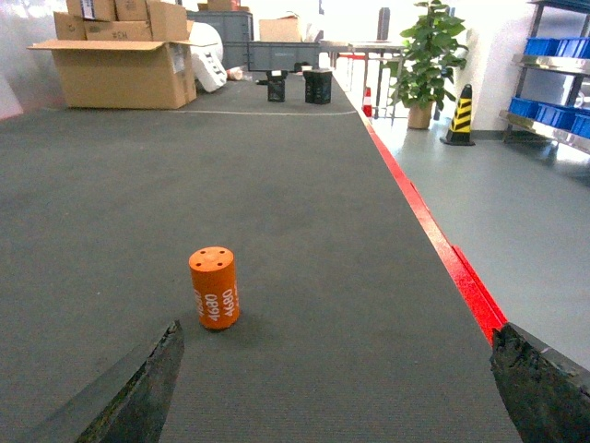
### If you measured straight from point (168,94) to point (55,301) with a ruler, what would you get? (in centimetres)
121

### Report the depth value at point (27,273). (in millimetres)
476

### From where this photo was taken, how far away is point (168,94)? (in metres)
1.44

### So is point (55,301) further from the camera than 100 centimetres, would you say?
No.

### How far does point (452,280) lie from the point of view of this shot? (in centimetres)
47

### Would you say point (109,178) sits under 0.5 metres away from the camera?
No.

